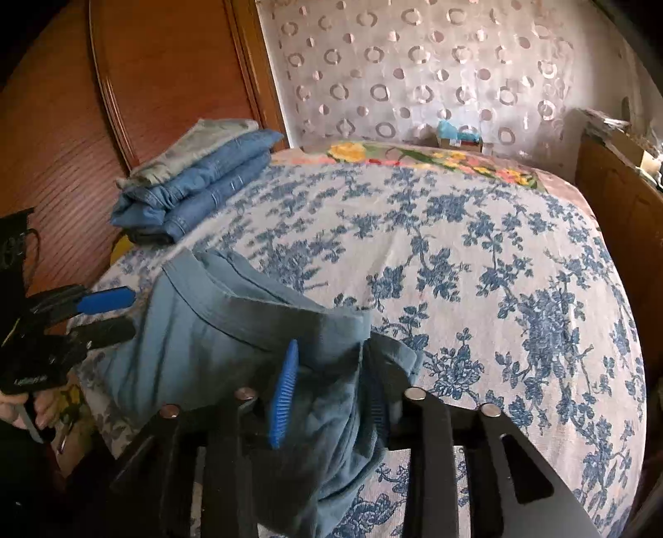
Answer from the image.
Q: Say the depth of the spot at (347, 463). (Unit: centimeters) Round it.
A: The depth is 11 centimeters.
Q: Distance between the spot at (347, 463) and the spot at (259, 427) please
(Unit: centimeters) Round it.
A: They're about 7 centimeters apart.
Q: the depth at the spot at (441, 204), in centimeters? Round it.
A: Somewhere near 29 centimeters.
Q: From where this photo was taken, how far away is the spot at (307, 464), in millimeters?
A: Its depth is about 106 millimeters.
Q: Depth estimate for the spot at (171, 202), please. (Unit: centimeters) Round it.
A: The depth is 31 centimeters.
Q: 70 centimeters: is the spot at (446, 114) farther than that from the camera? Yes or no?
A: Yes.
